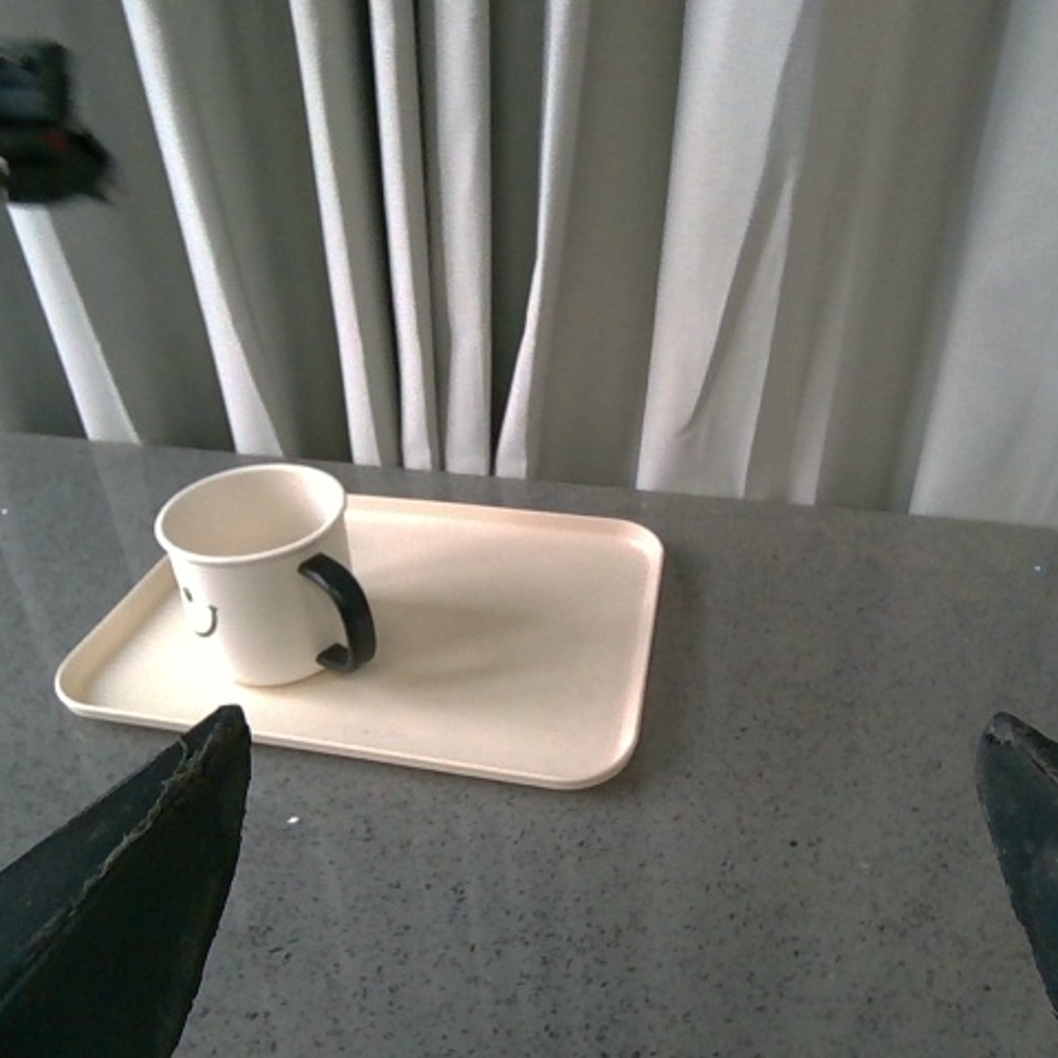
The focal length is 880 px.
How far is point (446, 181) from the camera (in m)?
0.530
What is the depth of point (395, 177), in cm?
53.3
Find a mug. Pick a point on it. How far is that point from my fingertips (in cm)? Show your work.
Where the fingertips would meet: at (611, 736), depth ≈ 10.0 cm
Mug: at (300, 596), depth ≈ 43.0 cm
Ahead = object depth - fingertip depth = 43.0 - 10.0 = 33.0 cm
Right of the fingertips ≈ -12.6 cm
Down from the fingertips ≈ 0.6 cm
Straight-line distance = sqrt(ahead^2 + right^2 + down^2) = sqrt(33.0^2 + (-12.6)^2 + 0.6^2) = 35.3 cm
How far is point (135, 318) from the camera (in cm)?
66.7
